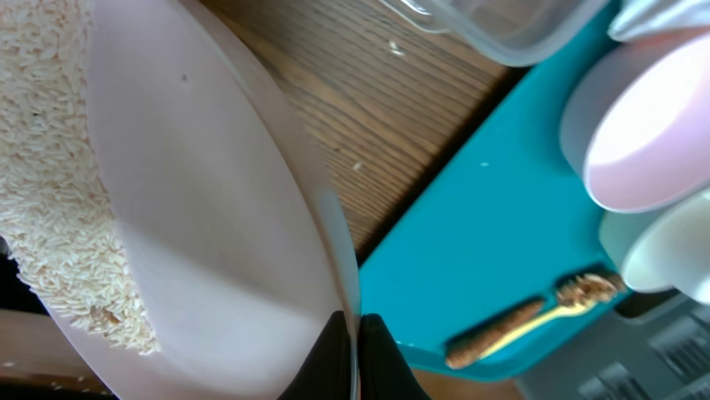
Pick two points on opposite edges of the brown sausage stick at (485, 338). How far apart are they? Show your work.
Actual size ≈ 12.0 cm
Endpoints: (446, 363), (543, 304)
Size in the image = √((543 - 446)² + (363 - 304)²) = 114 px
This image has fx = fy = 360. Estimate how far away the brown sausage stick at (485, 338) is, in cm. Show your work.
Distance = focal length · actual size / size in the image = 360 · 12.0 / 114 = 37.9 cm
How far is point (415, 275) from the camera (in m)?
0.322
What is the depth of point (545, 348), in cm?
43.1
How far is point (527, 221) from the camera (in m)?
0.308
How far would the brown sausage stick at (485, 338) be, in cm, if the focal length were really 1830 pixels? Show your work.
Distance = focal length · actual size / size in the image = 1830 · 12.0 / 114 = 192.6 cm
